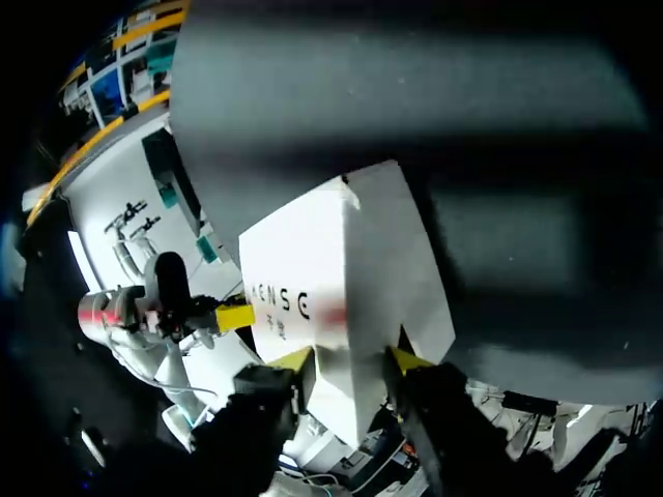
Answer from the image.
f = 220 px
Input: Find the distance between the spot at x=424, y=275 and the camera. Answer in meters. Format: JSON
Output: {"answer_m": 0.118}
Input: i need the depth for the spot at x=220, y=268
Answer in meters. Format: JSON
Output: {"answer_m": 2.694}
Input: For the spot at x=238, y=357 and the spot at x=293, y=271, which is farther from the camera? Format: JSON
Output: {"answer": "spot at x=238, y=357"}
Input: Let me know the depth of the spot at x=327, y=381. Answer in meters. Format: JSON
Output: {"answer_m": 0.115}
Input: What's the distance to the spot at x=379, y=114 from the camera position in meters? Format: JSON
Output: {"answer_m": 0.092}
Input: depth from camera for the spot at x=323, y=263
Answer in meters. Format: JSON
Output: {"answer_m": 0.099}
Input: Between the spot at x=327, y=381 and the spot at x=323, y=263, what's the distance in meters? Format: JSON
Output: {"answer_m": 0.072}
